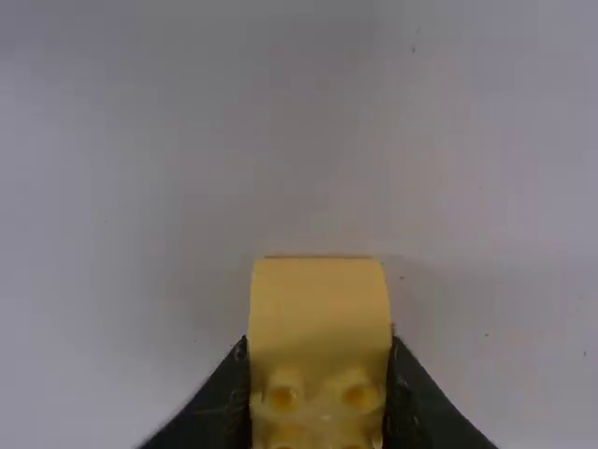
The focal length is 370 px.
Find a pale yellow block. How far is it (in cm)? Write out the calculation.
Position in the image: (320, 334)
Endpoints: (249, 353), (388, 353)
Apparent size = 388 − 249 = 139 px
Real size ≈ 3.1 cm
Depth = focal length × real size / apparent size = 370 × 3.1 / 139 = 8.3 cm
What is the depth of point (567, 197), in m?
0.094
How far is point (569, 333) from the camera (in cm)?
11.2
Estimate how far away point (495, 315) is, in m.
0.108
